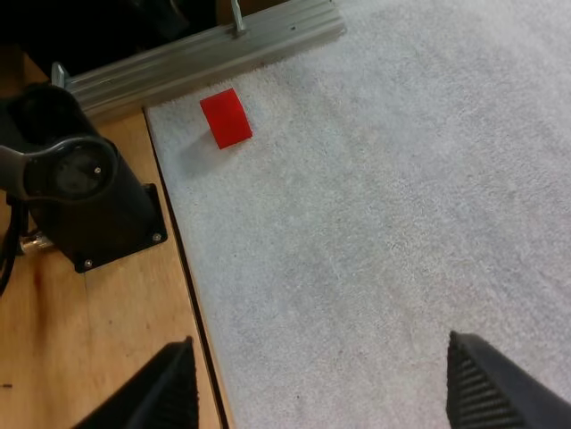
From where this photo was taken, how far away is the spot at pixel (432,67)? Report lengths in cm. 59.9cm
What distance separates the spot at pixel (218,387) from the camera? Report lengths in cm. 43.2cm
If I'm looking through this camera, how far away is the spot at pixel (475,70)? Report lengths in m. 0.585m
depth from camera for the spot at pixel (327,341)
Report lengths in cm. 43.7cm
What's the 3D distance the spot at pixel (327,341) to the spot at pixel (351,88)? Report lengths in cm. 29.7cm
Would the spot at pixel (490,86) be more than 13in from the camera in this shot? Yes
